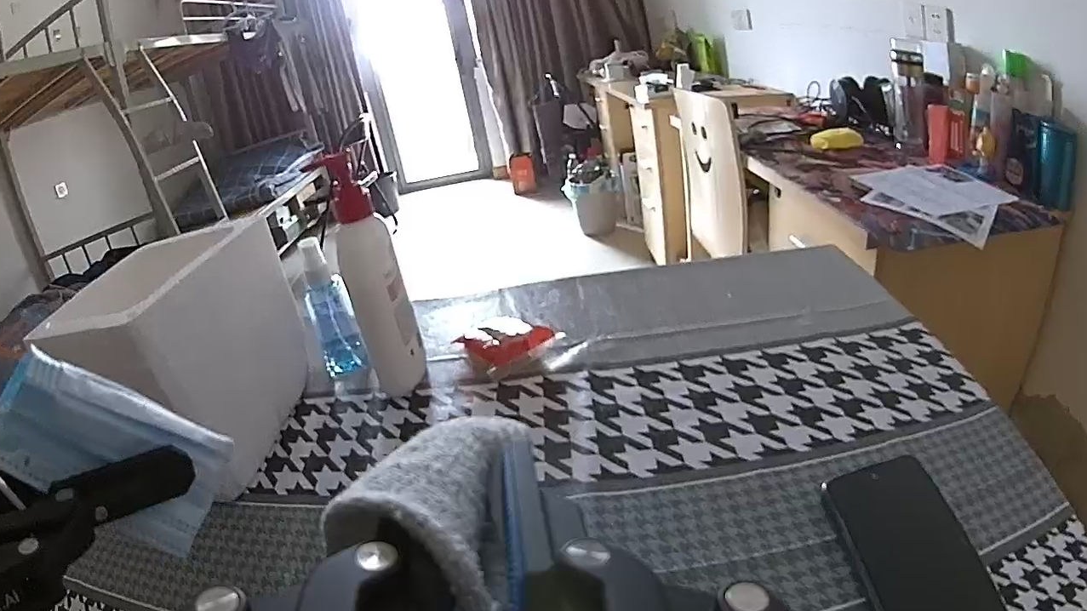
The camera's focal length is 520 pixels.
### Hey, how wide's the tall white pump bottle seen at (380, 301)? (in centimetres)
4.3 cm

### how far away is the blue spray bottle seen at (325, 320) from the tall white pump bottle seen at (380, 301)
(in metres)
0.086 m

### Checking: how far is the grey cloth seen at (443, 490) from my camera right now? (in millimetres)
88 mm

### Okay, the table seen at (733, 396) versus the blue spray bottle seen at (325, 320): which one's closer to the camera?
the table

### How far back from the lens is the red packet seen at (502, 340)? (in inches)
16.6 in

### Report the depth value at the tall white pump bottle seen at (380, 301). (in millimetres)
388 mm

